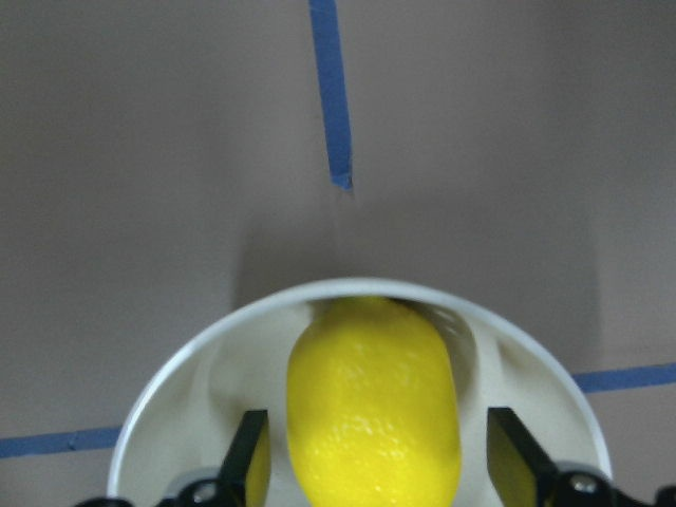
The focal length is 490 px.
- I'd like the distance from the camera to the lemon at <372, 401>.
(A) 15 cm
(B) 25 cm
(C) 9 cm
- A
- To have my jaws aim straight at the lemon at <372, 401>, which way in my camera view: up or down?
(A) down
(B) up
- B
